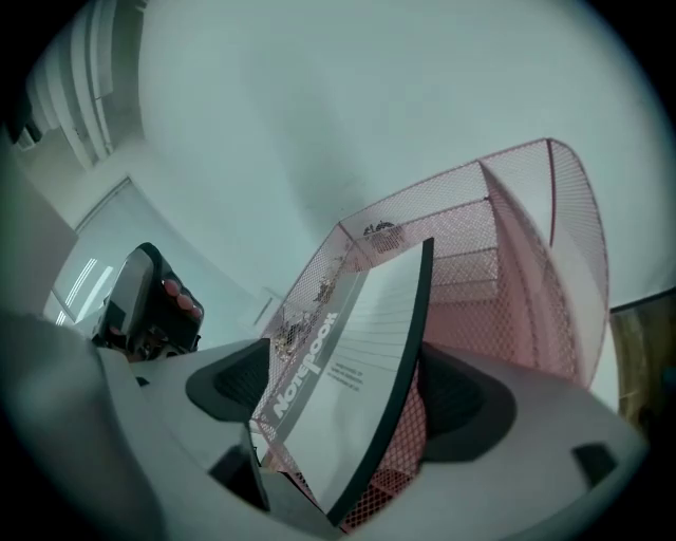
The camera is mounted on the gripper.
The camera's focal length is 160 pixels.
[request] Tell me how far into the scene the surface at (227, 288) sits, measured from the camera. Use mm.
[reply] I'd say 1104 mm.
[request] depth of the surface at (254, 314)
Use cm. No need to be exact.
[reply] Around 113 cm.
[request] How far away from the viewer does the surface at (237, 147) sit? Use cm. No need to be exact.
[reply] Around 48 cm.
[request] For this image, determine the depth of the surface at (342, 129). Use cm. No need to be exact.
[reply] Approximately 36 cm.
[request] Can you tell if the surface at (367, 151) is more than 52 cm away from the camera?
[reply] nope
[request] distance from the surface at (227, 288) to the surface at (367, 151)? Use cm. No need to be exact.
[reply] About 129 cm apart.
